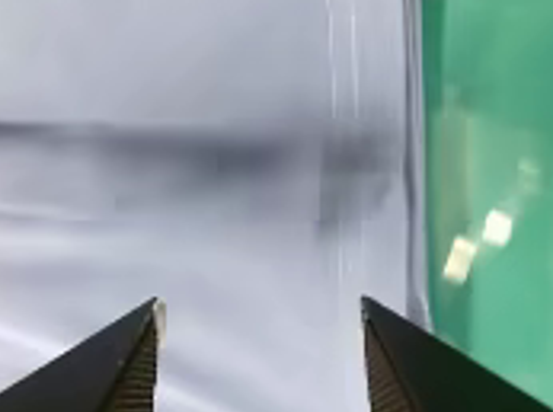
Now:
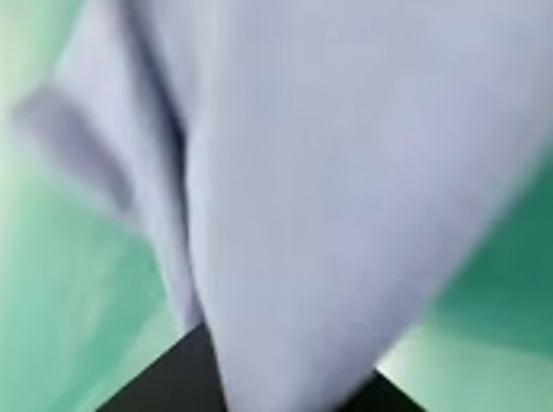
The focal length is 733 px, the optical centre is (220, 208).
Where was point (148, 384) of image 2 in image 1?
on the gripper
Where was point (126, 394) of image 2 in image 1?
on the gripper
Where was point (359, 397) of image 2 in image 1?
on the gripper
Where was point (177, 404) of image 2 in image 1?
on the gripper
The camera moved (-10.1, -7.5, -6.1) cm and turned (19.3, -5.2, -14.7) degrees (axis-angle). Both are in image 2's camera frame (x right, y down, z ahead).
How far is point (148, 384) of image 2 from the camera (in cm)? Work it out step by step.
In image 1: it moves with the camera, so can't triangulate
Depth: about 12.2 cm
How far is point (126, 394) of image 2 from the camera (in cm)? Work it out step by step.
In image 1: it moves with the camera, so can't triangulate
Depth: about 11.6 cm
